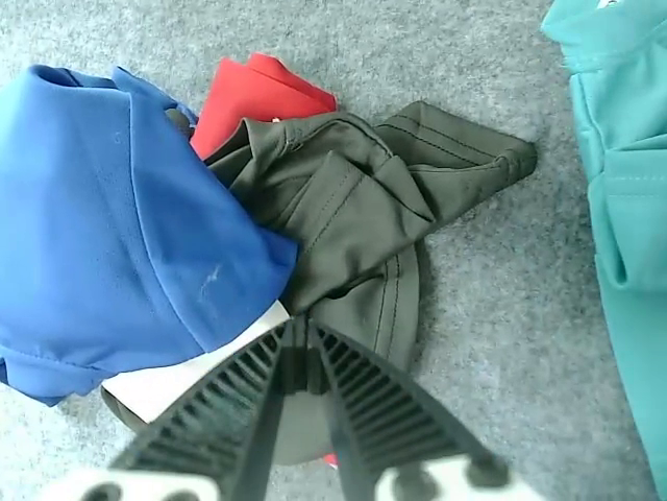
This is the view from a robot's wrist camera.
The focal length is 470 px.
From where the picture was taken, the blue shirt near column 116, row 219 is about 179 mm away.
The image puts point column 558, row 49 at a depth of 230 mm.
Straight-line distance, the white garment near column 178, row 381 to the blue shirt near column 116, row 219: 80 mm.
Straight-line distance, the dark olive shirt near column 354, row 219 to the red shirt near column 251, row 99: 76 mm.
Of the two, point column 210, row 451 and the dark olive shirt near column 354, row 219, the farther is the dark olive shirt near column 354, row 219.
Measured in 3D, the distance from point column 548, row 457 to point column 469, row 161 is 141 mm.
